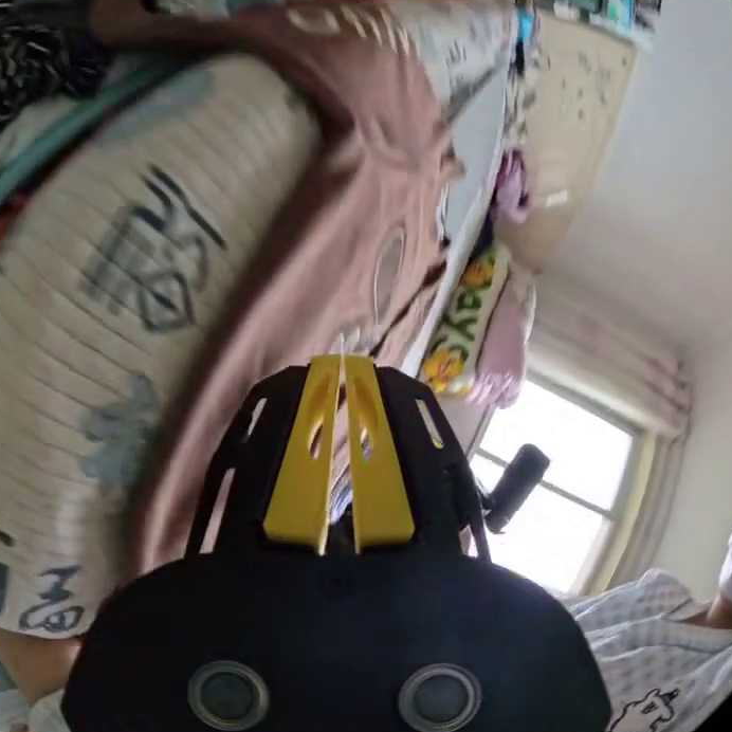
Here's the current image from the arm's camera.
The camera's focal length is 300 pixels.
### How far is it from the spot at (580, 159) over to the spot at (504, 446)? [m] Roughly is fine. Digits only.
2.0

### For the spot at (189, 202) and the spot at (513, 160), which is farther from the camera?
spot at (513, 160)

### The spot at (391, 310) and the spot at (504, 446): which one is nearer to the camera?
spot at (391, 310)

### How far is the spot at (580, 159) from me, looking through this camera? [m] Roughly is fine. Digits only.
1.3

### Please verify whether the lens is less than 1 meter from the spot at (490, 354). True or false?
False.

